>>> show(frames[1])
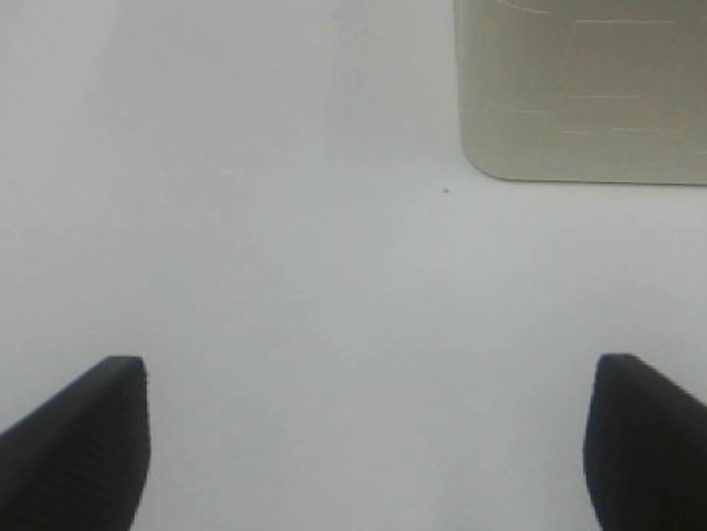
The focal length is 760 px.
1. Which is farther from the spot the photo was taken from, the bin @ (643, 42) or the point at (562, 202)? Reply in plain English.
The point at (562, 202) is farther.
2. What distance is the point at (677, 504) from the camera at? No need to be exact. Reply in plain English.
Maybe 4 inches.
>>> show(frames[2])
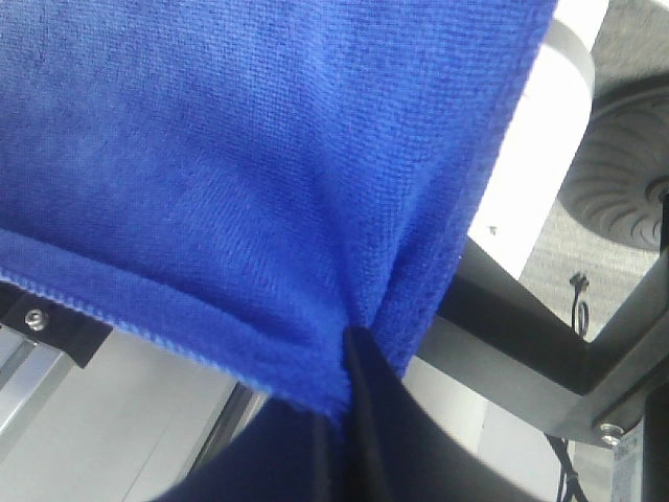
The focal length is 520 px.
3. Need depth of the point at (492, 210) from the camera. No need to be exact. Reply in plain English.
Roughly 17 inches from the viewpoint.
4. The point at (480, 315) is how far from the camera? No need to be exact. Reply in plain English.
The camera is 10 inches from the point at (480, 315).
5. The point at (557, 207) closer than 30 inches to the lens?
No
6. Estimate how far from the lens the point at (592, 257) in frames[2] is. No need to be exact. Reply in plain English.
42 inches.
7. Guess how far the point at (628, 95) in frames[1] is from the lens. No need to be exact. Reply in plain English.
Estimated at 15 inches.
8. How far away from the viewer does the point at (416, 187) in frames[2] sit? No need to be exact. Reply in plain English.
Around 5 inches.
